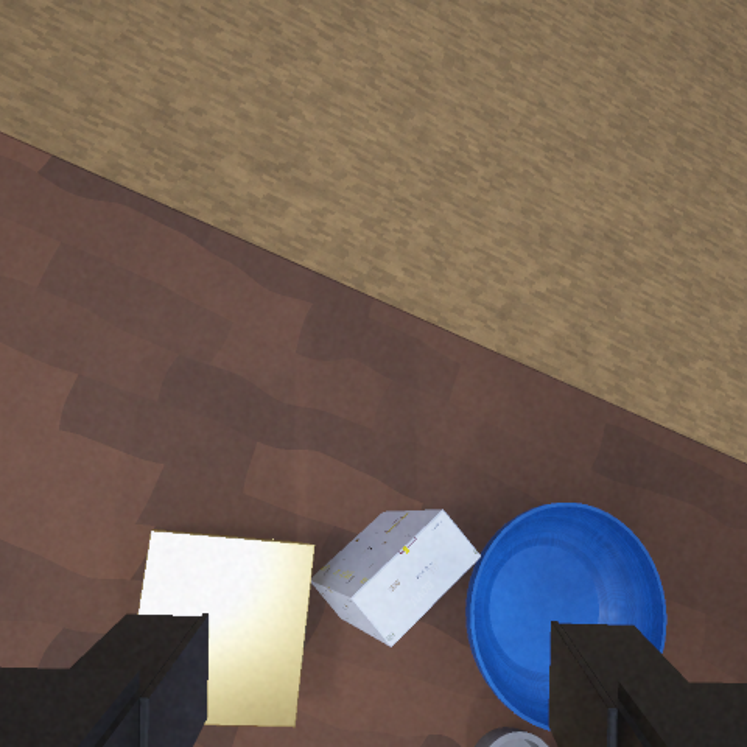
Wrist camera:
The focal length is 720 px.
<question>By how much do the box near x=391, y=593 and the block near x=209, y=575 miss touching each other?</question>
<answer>Around 1.0 cm</answer>
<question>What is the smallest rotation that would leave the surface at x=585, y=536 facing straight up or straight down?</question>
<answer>Around 41°</answer>
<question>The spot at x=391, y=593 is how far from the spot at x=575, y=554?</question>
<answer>Around 18.5 cm</answer>
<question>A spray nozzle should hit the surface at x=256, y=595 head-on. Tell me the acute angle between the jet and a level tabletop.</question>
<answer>Around 90°</answer>
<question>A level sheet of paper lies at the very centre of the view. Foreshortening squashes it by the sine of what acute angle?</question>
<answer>Around 71°</answer>
